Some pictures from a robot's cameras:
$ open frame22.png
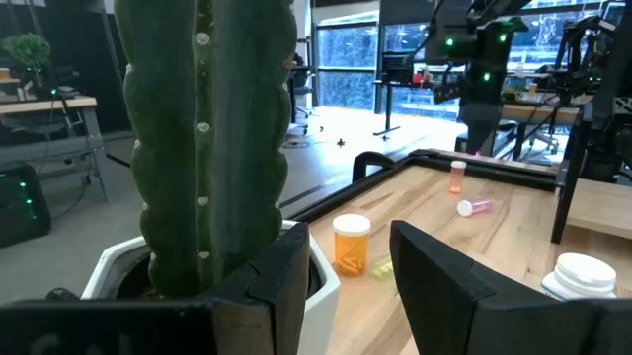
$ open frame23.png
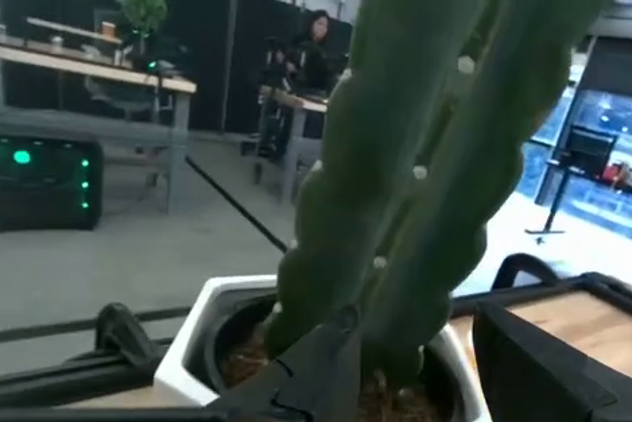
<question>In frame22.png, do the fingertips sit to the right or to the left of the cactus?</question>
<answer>right</answer>
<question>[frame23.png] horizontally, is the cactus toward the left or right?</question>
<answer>right</answer>
